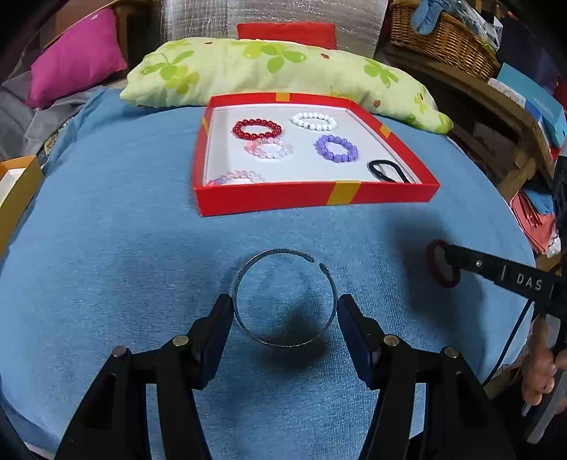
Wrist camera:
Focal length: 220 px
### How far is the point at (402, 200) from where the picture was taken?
roughly 210 mm

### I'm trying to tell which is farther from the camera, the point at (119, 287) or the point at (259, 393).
the point at (119, 287)

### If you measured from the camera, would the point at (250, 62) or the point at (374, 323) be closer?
the point at (374, 323)

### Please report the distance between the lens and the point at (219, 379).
roughly 111 mm

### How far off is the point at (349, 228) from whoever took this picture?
roughly 184 mm

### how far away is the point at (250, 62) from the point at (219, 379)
roughly 453 mm

